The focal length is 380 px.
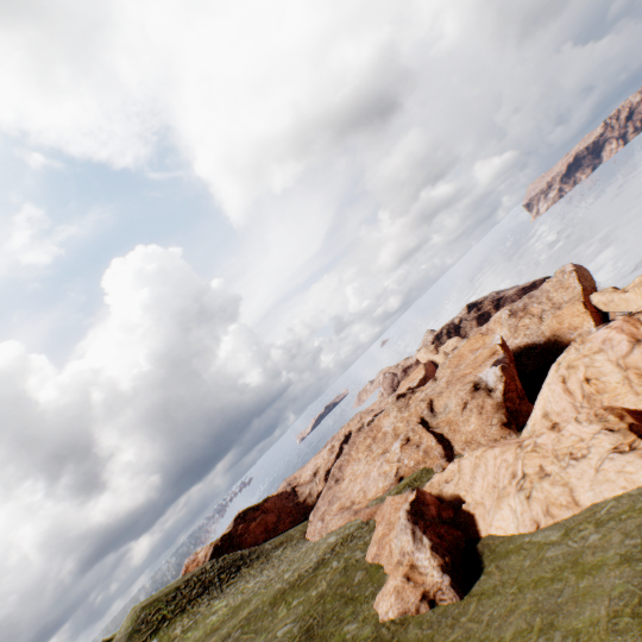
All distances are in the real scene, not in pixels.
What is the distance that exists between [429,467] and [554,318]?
36500 mm

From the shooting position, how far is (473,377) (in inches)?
1787

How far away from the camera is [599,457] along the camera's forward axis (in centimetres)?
1832

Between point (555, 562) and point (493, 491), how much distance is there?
8.96 m

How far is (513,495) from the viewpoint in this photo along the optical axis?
844 inches

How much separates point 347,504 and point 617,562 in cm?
3720

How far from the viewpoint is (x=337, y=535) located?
36.9 metres

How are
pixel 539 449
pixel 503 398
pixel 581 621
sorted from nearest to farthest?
pixel 581 621 → pixel 539 449 → pixel 503 398

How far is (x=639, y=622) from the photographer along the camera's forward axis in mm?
9596

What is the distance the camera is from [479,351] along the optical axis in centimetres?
5633

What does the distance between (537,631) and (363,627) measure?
1051cm

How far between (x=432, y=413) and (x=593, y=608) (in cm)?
3921

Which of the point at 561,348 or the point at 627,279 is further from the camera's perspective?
the point at 627,279

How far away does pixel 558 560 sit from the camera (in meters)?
15.1

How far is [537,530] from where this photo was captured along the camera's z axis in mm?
18937

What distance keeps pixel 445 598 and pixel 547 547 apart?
17.4ft

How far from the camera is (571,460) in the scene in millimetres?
19648

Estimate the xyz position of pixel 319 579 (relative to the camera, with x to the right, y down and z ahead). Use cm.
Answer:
(-13, 1985, 2915)

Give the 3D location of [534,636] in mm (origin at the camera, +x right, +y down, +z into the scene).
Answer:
(6683, 9900, 11959)

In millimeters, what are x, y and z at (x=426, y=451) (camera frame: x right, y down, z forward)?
(11796, 14651, 42683)

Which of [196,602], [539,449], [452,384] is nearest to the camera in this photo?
[539,449]

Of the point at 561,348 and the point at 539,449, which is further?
the point at 561,348

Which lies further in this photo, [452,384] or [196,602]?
[452,384]
